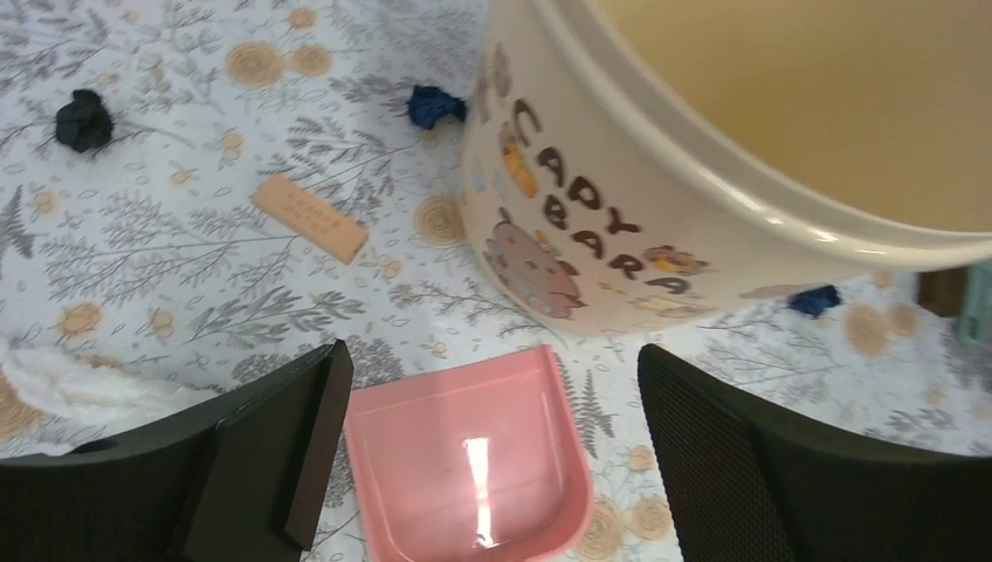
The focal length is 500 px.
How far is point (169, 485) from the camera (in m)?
0.07
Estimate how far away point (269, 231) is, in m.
0.34
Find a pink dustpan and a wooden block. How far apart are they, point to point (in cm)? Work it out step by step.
Pink dustpan: at (473, 482), depth ≈ 32.4 cm
Wooden block: at (280, 198), depth ≈ 33.5 cm
Difference in the image plane ≈ 22.6 cm
Depth difference = 33.5 − 32.4 = 1.1 cm
Distance = √(difference in the image plane² + depth difference²) = √(22.6² + 1.1²) = 22.6 cm
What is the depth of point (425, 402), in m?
0.33
